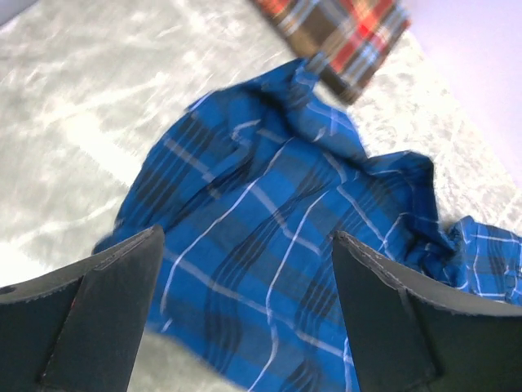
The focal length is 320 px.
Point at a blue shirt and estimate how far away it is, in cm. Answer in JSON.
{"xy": [269, 246], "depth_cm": 39.6}
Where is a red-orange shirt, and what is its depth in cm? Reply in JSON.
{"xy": [343, 34], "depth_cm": 43.6}
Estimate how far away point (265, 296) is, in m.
0.383
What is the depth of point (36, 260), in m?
0.299
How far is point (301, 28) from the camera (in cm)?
41.8
